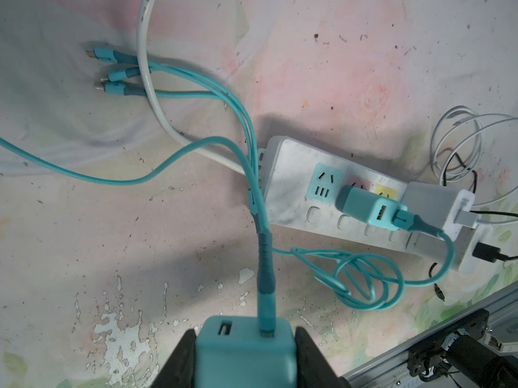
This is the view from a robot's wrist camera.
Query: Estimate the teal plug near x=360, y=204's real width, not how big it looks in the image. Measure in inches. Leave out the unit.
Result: 1.0
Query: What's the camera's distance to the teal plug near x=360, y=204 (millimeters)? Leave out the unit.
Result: 199
